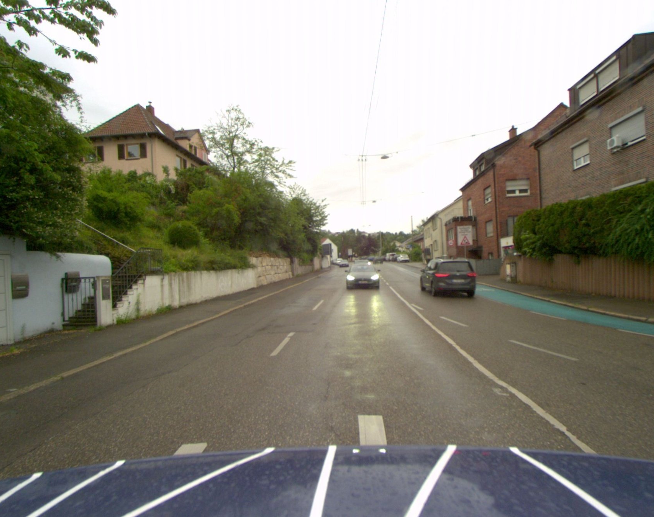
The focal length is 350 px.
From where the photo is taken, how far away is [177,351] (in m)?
7.80

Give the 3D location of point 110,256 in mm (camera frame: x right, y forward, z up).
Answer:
(-7951, 13139, 57)

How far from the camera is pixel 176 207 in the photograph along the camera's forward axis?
21748mm

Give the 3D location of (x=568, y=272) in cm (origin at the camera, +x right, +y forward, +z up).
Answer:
(1048, 1508, -62)

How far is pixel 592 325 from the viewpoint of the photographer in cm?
916

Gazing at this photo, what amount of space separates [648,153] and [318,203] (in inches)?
1434

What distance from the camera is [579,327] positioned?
357 inches

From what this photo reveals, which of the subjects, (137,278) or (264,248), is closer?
(137,278)

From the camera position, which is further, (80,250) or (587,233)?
(587,233)

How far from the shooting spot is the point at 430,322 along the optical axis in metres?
9.61

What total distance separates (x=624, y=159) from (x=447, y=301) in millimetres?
9846

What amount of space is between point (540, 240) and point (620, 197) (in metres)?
4.65

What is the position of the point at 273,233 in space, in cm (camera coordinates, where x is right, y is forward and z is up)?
(-497, 3303, 233)

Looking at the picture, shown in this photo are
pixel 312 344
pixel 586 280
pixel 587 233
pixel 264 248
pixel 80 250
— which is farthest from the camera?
pixel 264 248

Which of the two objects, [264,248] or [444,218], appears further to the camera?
[444,218]

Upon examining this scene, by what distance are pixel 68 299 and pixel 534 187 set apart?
29.6 meters

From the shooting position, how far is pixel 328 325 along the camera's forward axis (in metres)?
9.81

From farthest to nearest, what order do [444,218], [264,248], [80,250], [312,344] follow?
1. [444,218]
2. [264,248]
3. [80,250]
4. [312,344]

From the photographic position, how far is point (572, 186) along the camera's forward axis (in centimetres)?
1874

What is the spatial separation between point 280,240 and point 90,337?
25353 mm

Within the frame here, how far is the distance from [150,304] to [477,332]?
1049 centimetres

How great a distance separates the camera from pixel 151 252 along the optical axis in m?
12.5

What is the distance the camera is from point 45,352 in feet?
25.7
